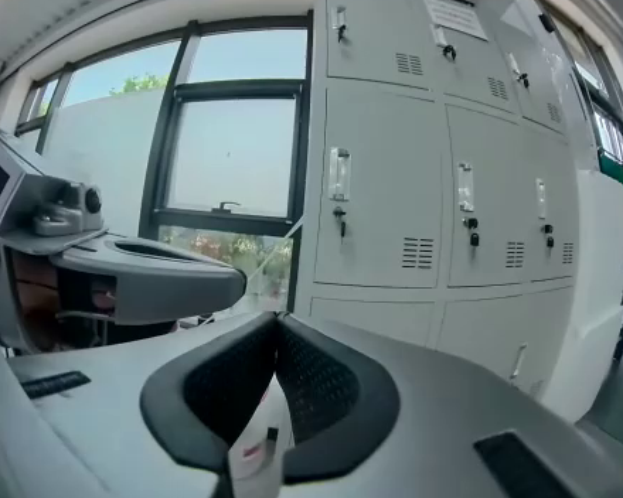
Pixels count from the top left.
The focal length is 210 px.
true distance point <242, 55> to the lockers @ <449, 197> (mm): 1493
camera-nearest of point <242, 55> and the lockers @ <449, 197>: lockers @ <449, 197>
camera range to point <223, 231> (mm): 1117
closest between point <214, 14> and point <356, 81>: point <356, 81>
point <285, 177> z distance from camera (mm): 1086
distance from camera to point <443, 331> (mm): 445
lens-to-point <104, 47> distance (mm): 836
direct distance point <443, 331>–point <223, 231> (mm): 1065
